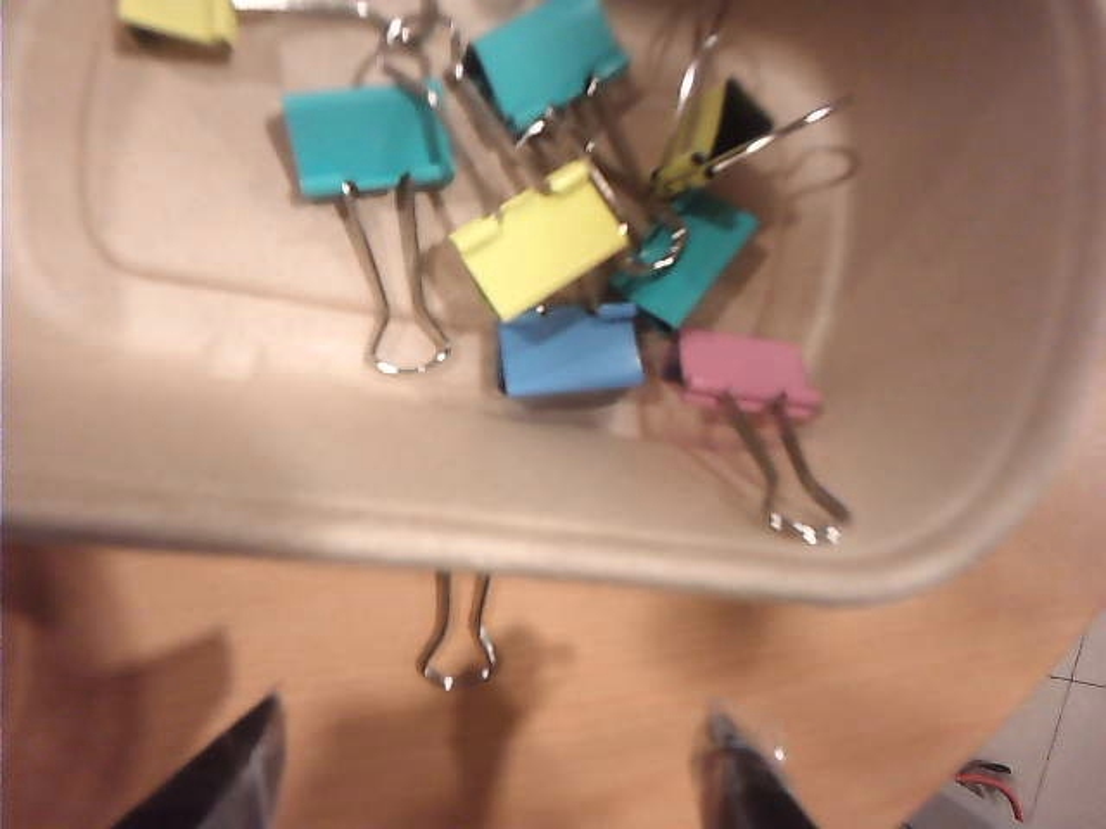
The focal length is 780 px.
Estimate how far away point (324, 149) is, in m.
0.125
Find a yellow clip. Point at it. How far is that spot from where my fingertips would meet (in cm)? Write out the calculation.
Where the fingertips would meet: pixel (490, 730), depth ≈ 9.5 cm
Yellow clip: pixel (524, 251), depth ≈ 12.9 cm
Ahead = object depth − fingertip depth = 12.9 − 9.5 = 3.4 cm
Right of the fingertips ≈ 0.2 cm
Down from the fingertips ≈ -6.5 cm
Total distance = √(ahead² + right² + down²) = √(3.4² + 0.2² + (-6.5)²) = 7.3 cm
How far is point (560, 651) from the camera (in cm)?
15.6
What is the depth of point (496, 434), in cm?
12.8
